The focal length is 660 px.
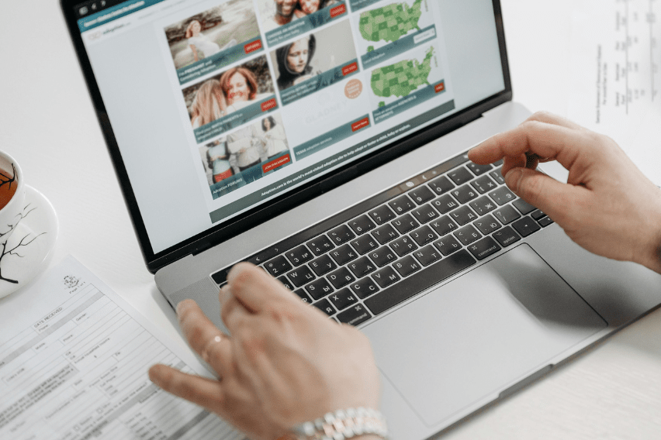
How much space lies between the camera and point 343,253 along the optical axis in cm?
74

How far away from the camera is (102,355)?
71cm

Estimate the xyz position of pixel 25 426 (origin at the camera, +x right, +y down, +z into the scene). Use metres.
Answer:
(-0.29, 0.20, 0.66)

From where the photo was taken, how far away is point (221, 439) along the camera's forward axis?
0.63 metres

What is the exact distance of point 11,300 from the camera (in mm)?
773

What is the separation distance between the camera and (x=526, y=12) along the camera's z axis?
1033 millimetres

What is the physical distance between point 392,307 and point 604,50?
566mm

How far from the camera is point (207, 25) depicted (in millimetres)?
675

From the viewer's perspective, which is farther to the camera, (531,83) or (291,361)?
(531,83)

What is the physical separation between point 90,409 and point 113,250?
0.70ft

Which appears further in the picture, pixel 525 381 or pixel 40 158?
pixel 40 158

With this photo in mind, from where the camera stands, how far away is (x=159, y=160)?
2.32ft

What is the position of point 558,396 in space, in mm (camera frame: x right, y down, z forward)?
(221, 171, 627)

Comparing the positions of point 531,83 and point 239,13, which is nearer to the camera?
point 239,13

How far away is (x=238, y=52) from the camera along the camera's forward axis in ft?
2.29

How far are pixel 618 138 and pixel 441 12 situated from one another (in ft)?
0.97

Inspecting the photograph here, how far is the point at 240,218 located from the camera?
78cm

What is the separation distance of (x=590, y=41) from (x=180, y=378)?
0.77 meters

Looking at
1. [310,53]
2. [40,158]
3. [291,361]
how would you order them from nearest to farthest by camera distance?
[291,361] → [310,53] → [40,158]

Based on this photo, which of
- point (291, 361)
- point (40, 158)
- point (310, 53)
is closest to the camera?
point (291, 361)

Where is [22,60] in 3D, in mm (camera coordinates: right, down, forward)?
(-470, -246, 1053)

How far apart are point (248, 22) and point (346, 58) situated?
122 mm

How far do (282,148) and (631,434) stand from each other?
47cm
